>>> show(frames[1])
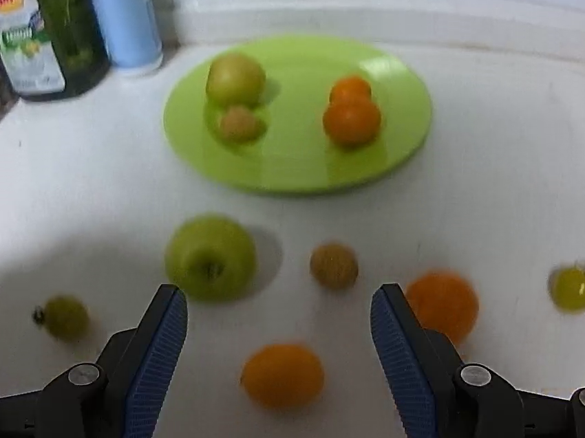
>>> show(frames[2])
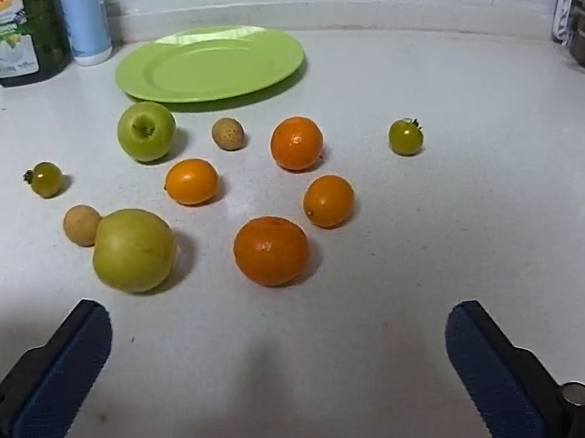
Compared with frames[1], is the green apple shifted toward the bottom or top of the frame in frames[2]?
Top.
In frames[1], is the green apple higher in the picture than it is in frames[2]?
No.
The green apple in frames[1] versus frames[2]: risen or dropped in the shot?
Dropped.
